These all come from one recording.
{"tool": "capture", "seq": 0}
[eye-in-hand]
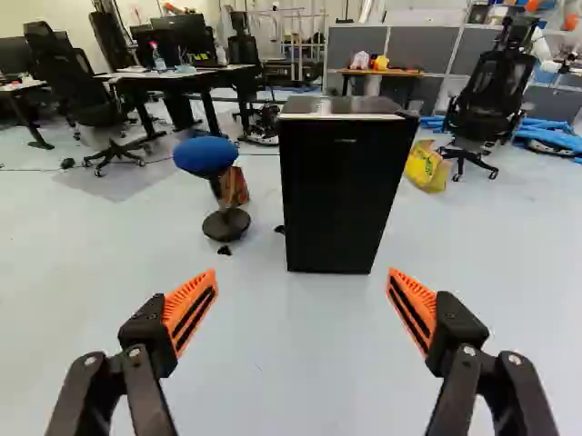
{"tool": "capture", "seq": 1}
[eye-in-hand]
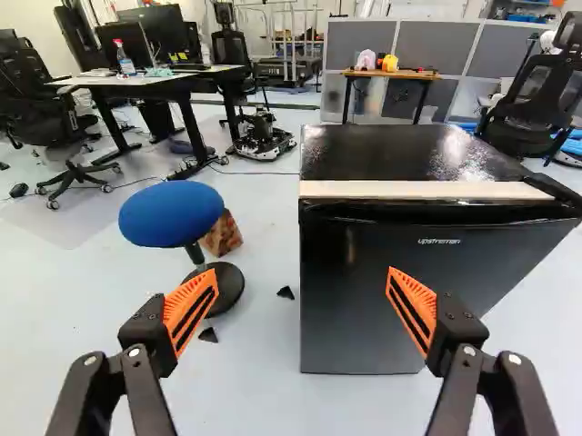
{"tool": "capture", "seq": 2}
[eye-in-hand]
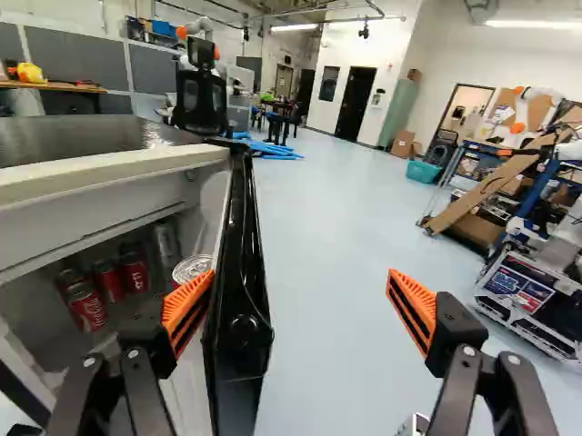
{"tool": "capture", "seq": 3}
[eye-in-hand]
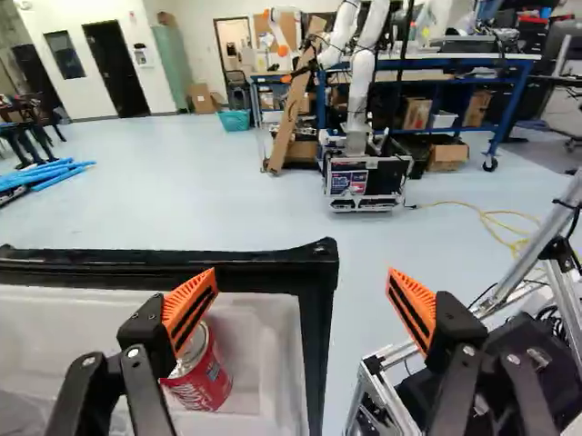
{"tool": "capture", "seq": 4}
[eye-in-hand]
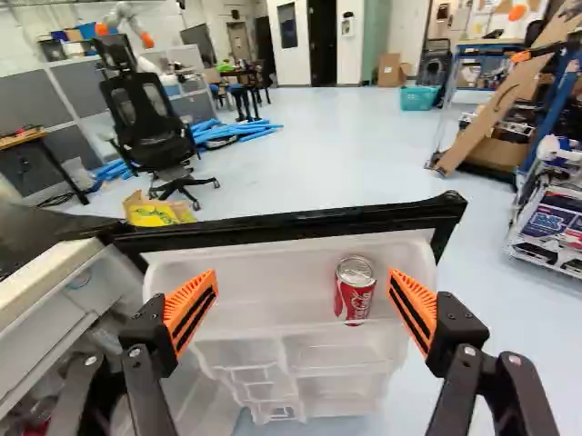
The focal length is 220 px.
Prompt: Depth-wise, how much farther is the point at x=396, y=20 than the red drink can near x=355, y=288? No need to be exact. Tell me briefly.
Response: 4.5 m behind.

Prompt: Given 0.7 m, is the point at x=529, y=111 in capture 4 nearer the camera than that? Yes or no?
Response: No

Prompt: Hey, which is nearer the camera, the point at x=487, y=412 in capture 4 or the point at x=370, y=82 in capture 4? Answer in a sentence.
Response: Pretty sure it's the point at x=487, y=412 in capture 4.

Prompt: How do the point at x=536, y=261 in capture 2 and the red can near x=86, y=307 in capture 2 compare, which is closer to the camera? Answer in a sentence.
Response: It's the red can near x=86, y=307 in capture 2.

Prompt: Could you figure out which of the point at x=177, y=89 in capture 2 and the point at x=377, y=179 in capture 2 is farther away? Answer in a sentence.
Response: The point at x=377, y=179 in capture 2 is further.

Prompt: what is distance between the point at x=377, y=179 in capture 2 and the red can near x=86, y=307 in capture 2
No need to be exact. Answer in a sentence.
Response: It's about 3.7 m.

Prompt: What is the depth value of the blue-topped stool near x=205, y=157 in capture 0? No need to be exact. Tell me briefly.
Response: About 1.0 m from the camera.

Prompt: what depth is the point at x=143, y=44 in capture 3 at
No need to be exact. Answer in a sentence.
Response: I'd say 4.6 m.

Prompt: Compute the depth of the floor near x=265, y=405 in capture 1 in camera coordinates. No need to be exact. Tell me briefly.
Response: Roughly 0.7 m.

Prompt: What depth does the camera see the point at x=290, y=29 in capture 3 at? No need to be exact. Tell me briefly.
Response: About 4.1 m from the camera.

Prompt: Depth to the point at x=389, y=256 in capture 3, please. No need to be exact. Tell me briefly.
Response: Roughly 1.3 m.

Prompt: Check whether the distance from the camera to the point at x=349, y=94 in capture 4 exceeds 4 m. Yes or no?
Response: Yes

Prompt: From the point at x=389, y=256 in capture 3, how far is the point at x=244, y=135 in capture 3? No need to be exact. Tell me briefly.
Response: About 3.3 m, straight-line.

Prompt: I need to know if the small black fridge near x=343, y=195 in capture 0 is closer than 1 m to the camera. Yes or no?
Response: Yes

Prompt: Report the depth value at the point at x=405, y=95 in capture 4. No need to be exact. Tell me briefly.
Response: 3.4 m or so.

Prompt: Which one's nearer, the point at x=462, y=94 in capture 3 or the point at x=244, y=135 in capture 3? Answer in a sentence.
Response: The point at x=462, y=94 in capture 3 is closer.

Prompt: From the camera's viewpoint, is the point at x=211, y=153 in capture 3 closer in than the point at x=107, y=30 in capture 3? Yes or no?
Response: Yes

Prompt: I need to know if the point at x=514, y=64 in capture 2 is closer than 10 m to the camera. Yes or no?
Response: Yes

